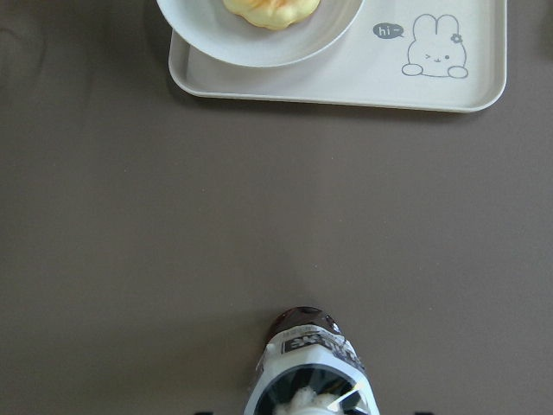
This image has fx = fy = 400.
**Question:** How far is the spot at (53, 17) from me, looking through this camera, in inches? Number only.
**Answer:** 16

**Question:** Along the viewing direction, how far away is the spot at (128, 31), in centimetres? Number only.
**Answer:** 40

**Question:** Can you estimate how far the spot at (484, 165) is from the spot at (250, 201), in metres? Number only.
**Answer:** 0.21

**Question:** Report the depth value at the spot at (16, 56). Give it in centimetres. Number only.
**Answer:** 40

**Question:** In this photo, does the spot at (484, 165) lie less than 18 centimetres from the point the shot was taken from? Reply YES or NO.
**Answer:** NO

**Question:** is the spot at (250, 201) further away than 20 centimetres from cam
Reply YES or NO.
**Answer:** YES

